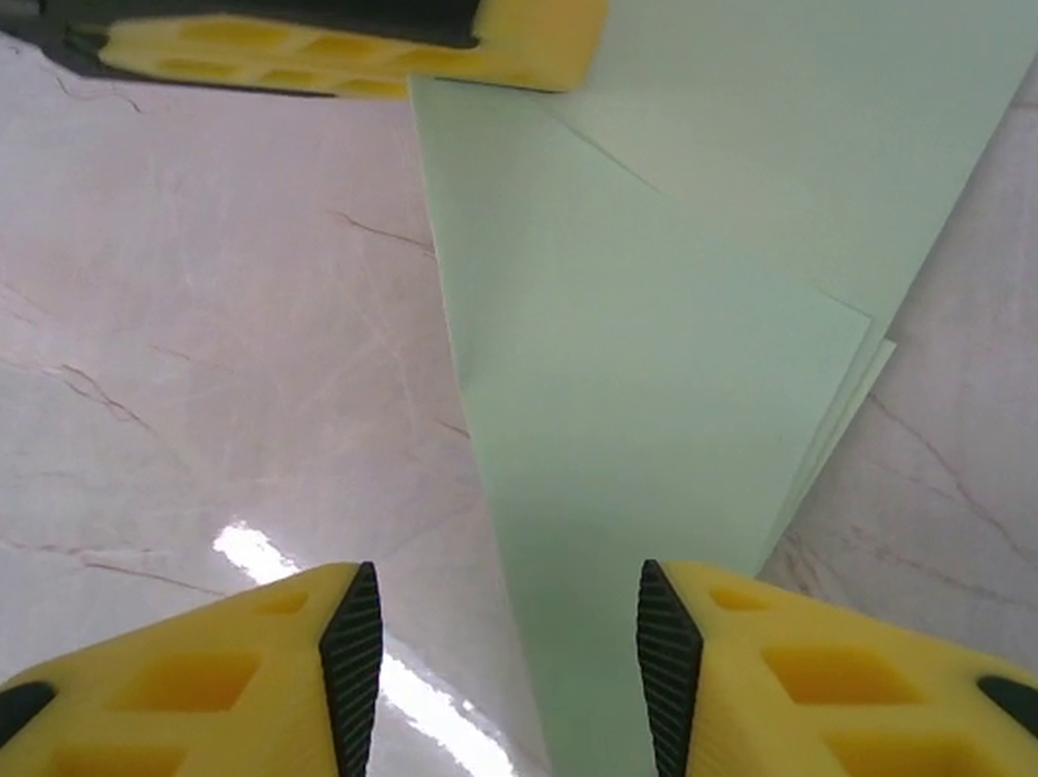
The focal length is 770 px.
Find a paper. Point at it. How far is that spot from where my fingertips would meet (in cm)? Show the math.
Where the fingertips would meet: at (508, 601), depth ≈ 9.3 cm
Paper: at (650, 377), depth ≈ 13.4 cm
Forward = object depth − fingertip depth = 13.4 − 9.3 = 4.1 cm
Right of the fingertips ≈ 2.5 cm
Down from the fingertips ≈ -2.4 cm
Straight-line distance = √(forward² + right² + down²) = √(4.1² + 2.5² + (-2.4)²) = 5.4 cm
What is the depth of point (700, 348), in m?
0.133
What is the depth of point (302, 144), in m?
0.175
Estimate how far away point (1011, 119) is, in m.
0.132
